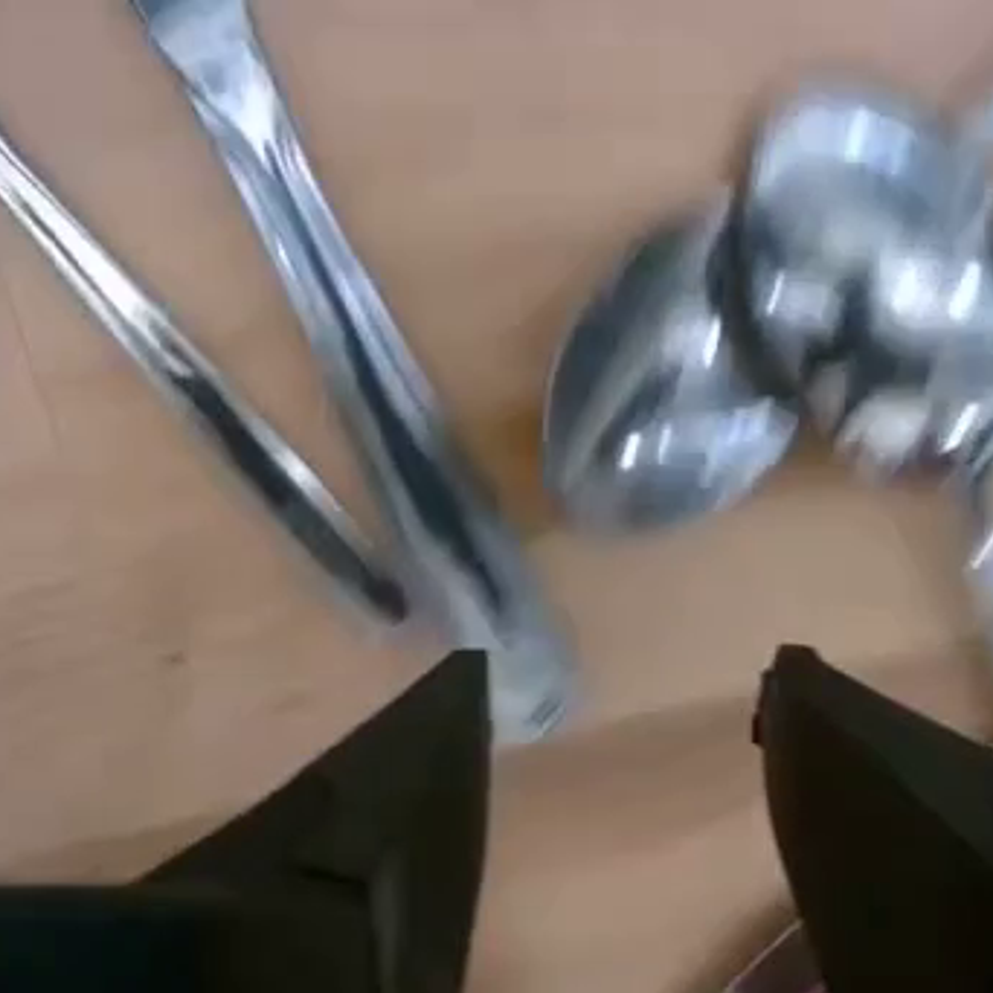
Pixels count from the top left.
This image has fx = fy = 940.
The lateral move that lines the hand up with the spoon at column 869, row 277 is 39 mm right.
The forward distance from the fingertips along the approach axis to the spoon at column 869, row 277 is 44 mm.
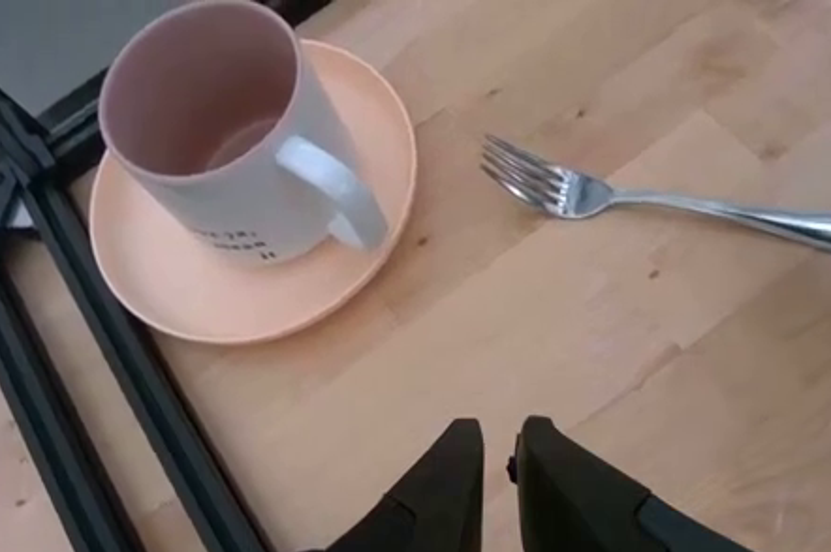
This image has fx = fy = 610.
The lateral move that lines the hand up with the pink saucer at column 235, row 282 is 118 mm left.
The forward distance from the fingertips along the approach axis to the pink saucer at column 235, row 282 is 222 mm.
